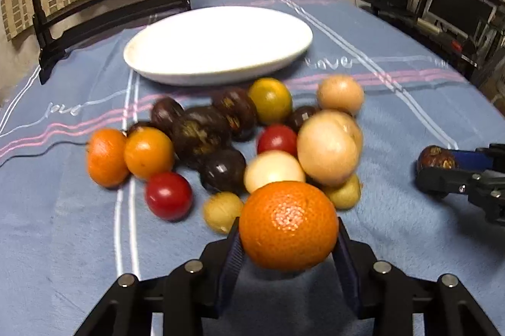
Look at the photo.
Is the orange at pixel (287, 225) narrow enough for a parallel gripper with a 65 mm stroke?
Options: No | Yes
Yes
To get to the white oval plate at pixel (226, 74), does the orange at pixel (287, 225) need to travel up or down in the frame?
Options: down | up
up
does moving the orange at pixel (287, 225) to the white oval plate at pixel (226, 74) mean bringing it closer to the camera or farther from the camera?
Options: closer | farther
farther
